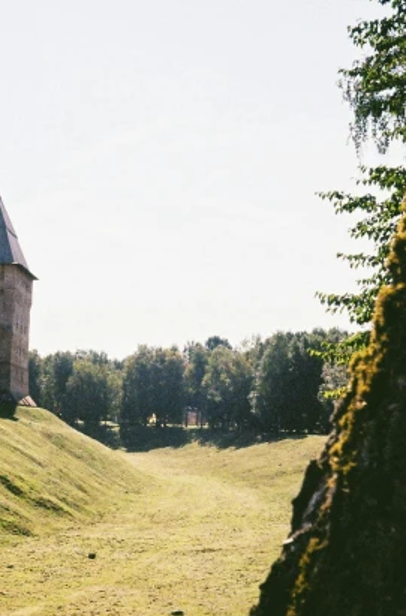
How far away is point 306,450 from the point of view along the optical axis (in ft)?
242

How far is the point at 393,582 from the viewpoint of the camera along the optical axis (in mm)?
3298

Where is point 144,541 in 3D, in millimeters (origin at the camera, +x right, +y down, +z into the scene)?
(-2747, 10947, 33939)

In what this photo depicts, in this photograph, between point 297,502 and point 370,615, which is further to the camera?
point 297,502

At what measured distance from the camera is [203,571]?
26.7 meters

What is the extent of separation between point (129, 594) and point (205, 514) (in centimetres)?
2090

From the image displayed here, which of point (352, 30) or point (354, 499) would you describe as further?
point (352, 30)

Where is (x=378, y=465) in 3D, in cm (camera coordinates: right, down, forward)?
(82, 74, 347)

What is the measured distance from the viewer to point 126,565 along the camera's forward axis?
2832 centimetres

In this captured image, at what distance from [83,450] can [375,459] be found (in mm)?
56354

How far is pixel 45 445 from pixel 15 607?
3177 cm

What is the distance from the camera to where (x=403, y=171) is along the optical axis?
14614mm

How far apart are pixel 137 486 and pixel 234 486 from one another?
32.9 ft

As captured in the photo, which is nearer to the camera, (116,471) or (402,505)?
(402,505)

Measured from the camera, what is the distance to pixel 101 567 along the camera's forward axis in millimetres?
27861

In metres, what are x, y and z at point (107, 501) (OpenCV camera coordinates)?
(-6.10, 12.28, 45.98)

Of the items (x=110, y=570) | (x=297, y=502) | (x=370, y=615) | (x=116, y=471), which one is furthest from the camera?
(x=116, y=471)

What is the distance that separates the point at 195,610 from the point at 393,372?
19190mm

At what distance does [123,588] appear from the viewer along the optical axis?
2432cm

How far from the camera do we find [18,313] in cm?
6415

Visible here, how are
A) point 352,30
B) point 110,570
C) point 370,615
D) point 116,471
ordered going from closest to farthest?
1. point 370,615
2. point 352,30
3. point 110,570
4. point 116,471

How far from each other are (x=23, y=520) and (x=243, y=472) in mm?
38166

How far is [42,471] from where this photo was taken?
45146 mm
